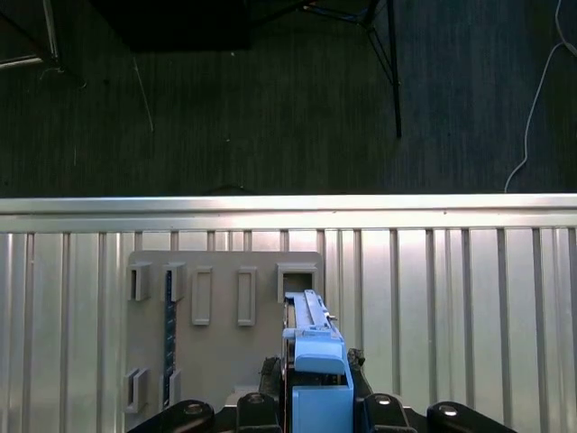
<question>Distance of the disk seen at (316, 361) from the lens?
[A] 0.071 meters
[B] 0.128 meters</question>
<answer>B</answer>
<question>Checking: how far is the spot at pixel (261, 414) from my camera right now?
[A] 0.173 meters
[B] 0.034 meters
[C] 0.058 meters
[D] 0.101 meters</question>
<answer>D</answer>
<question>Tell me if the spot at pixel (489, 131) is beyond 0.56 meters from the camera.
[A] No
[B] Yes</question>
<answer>B</answer>
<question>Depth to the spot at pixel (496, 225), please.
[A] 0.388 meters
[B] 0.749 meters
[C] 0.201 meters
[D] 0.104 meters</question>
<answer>A</answer>
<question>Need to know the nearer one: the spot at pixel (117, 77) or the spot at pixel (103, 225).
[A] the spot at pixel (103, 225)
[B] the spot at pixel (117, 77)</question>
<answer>A</answer>
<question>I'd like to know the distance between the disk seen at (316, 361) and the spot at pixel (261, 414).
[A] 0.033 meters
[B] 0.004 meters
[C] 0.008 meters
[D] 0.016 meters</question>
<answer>A</answer>
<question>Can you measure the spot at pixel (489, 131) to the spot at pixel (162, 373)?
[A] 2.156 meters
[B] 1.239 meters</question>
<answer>B</answer>
